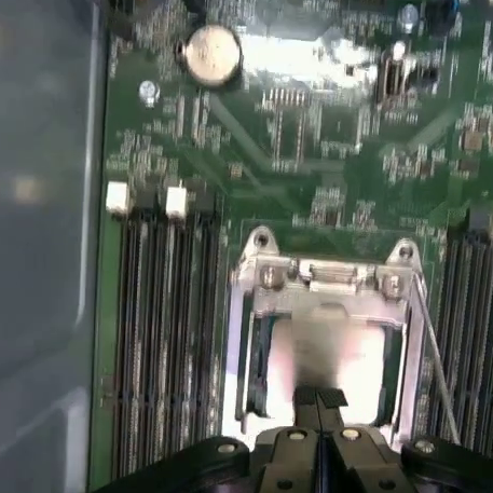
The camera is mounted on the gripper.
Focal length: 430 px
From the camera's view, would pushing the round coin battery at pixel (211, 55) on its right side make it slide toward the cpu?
no

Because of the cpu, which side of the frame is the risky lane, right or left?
right

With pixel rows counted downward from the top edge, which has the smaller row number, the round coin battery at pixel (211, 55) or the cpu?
the round coin battery

